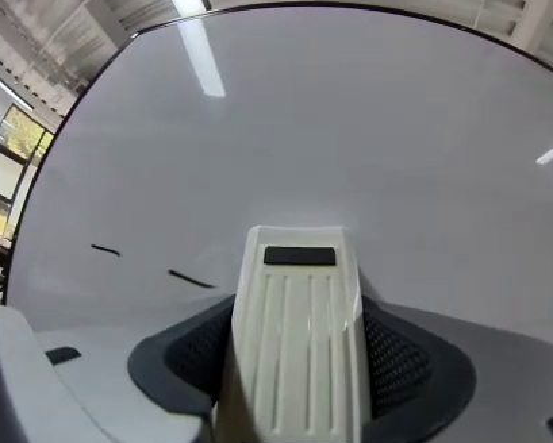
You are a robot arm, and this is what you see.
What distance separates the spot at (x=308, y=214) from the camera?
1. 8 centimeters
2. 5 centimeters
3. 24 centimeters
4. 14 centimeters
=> 4
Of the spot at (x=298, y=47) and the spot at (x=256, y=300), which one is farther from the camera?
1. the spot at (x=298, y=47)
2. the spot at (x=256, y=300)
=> 1
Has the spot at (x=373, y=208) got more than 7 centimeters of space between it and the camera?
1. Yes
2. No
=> 1
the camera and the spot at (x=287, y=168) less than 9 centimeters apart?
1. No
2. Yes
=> 1
